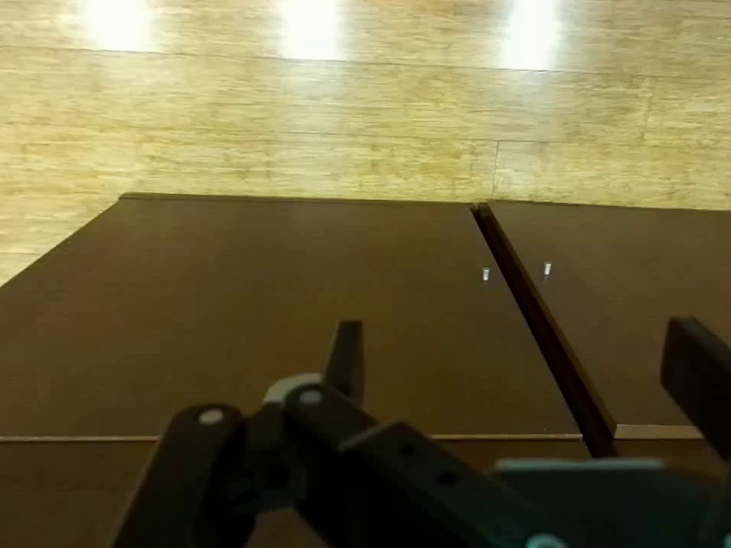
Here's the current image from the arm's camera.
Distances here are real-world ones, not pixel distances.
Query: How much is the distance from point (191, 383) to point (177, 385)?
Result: 1.4 cm
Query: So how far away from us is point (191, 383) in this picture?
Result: 58.3 cm
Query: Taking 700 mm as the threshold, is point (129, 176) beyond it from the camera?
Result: yes
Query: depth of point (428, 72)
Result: 99.9 cm
